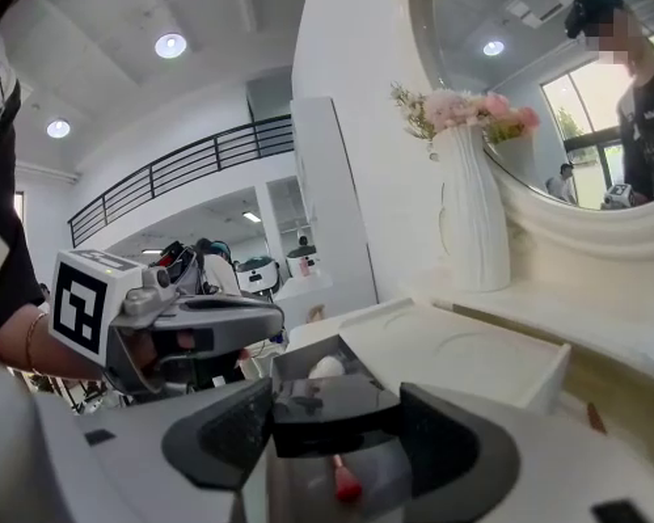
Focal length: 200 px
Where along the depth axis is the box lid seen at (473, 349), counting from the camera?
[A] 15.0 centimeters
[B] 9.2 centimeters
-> A
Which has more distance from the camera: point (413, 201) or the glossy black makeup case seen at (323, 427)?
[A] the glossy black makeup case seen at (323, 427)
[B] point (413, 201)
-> B
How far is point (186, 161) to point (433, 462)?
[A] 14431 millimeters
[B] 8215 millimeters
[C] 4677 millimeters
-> C
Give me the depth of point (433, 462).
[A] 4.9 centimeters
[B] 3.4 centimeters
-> A
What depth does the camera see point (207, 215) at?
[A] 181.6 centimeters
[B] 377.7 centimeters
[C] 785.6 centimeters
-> B
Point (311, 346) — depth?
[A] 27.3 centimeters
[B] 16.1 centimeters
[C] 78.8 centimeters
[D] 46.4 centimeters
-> A
